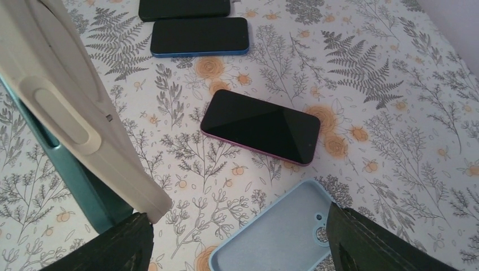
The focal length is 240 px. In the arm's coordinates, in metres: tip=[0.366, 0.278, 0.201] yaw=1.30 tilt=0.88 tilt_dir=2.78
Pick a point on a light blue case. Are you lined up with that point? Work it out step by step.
Light blue case: pixel (280, 243)
Where the gripper would land if lowered straight down: (230, 239)
Error right in the picture ≈ 0.055 m
Error up in the picture ≈ -0.003 m
Picture right, in the arm's axes = (cos(yaw), sin(yaw)) = (cos(1.30), sin(1.30)) = (0.267, 0.964)
Picture up, in the arm's axes = (-sin(yaw), cos(yaw)) = (-0.964, 0.267)
Move = error right × picture right + error up × picture up = 0.055 × (0.267, 0.964) + (-0.003) × (-0.964, 0.267) = (0.018, 0.052) m
Goal = tip + move = (0.366, 0.278) + (0.018, 0.052) = (0.384, 0.330) m
Distance to move = √(0.018² + 0.052²) = 0.055 m
Lined up (within 0.02 m)? 0.055 ≥ 0.02, so no
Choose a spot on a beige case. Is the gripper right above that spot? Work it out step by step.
Beige case: pixel (48, 73)
Where the gripper would land if lowered straight down: (230, 239)
Error right in the picture ≈ -0.062 m
Error up in the picture ≈ 0.038 m
Picture right, in the arm's axes = (cos(yaw), sin(yaw)) = (cos(1.30), sin(1.30)) = (0.267, 0.964)
Picture up, in the arm's axes = (-sin(yaw), cos(yaw)) = (-0.964, 0.267)
Move = error right × picture right + error up × picture up = -0.062 × (0.267, 0.964) + 0.038 × (-0.964, 0.267) = (-0.053, -0.050) m
Goal = tip + move = (0.366, 0.278) + (-0.053, -0.050) = (0.313, 0.228) m
Distance to move = √((-0.053)² + (-0.050)²) = 0.073 m
Lined up (within 0.02 m)? 0.073 ≥ 0.02, so no
